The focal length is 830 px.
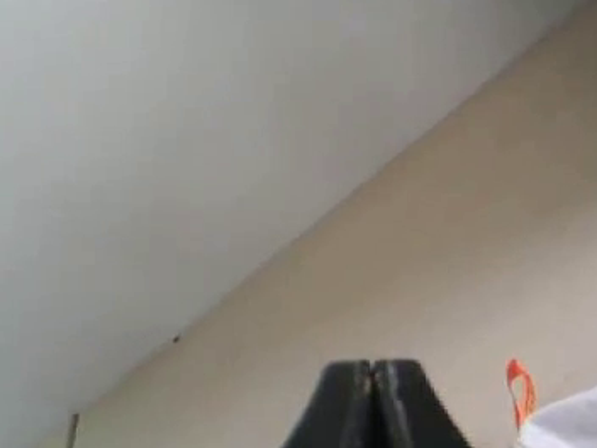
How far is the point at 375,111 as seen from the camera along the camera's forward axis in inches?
26.42

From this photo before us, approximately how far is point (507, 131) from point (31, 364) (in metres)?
0.439

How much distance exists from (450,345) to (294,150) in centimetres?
24.9

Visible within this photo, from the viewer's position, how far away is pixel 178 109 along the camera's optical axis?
648 millimetres

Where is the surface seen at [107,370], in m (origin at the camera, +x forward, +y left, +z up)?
(0.745, 0.164, -0.127)

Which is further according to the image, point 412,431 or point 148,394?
point 148,394

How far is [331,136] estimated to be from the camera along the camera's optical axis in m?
0.676

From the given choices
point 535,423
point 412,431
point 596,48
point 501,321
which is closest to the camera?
point 412,431

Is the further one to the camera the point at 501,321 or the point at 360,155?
the point at 360,155

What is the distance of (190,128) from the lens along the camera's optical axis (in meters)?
0.655

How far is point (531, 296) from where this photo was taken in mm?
466

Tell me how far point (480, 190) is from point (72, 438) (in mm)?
416

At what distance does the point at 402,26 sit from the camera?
643 millimetres

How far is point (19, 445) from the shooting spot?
2.515 feet

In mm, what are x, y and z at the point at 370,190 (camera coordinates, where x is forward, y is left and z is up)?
(687, -60, 27)

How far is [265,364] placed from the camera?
611 millimetres

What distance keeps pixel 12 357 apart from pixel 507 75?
471 millimetres

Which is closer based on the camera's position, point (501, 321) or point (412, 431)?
point (412, 431)

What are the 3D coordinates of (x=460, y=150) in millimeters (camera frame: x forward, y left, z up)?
(632, -124, 57)

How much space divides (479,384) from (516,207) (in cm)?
13.6

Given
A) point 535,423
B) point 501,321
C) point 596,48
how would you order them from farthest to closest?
point 596,48, point 501,321, point 535,423

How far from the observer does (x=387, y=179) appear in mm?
680

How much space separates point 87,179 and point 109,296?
0.350 ft
